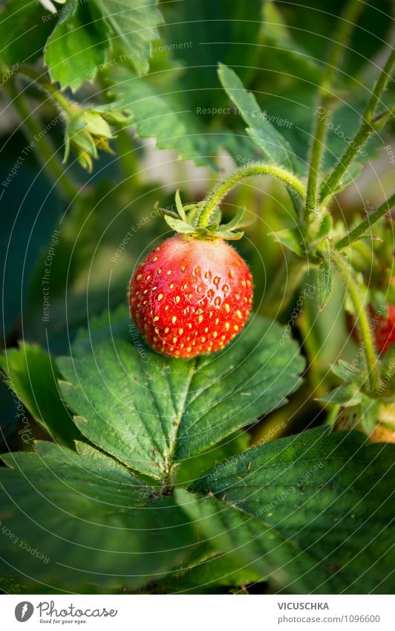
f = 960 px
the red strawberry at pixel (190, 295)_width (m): 0.03
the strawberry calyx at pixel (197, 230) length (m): 0.02
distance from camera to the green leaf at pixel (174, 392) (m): 0.23
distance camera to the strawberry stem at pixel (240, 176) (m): 0.20
